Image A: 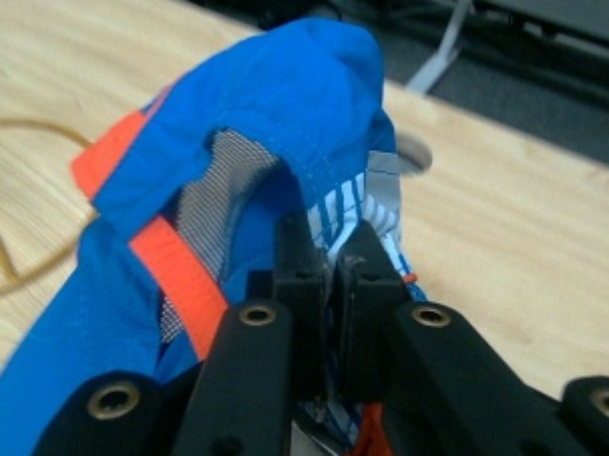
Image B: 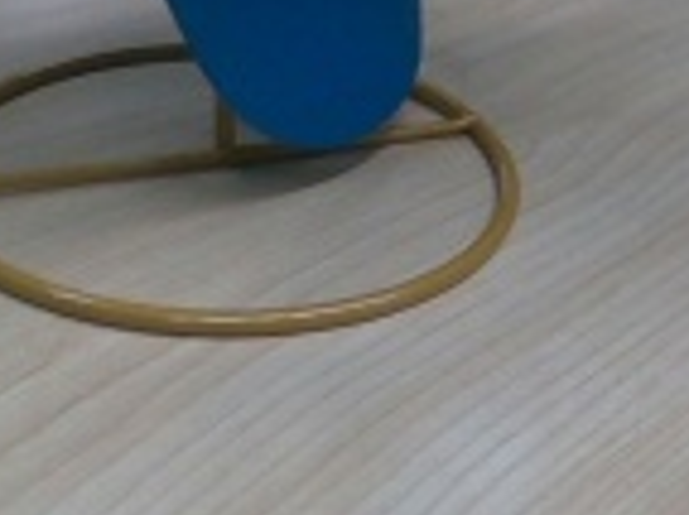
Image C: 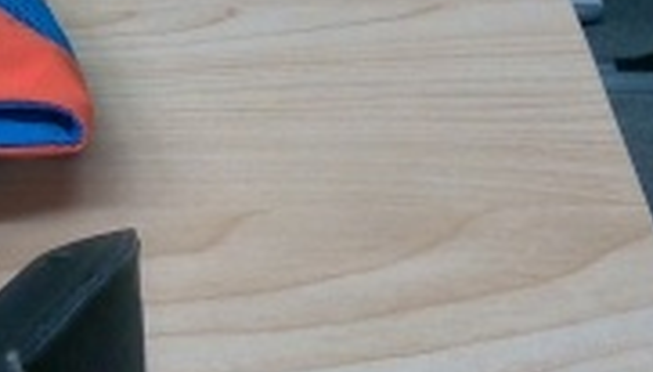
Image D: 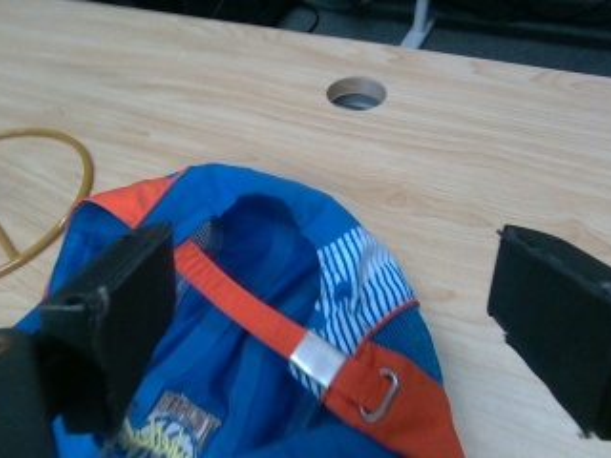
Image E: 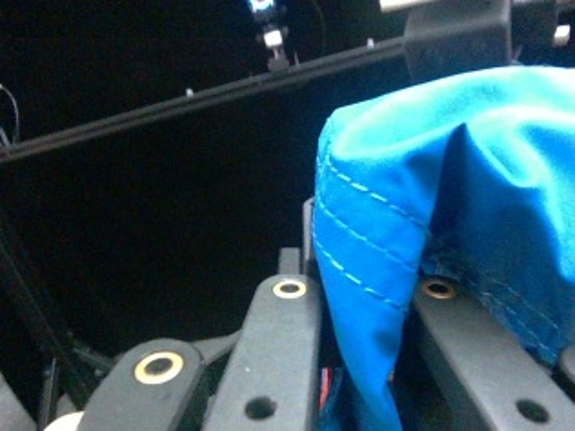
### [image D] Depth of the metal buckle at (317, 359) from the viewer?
16.7cm.

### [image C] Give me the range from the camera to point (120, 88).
22.5cm.

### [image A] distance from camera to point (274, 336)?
6.6cm.

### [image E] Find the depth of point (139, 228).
133.0cm.

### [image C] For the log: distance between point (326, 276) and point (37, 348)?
9.8cm.

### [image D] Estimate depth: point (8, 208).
28.1cm.

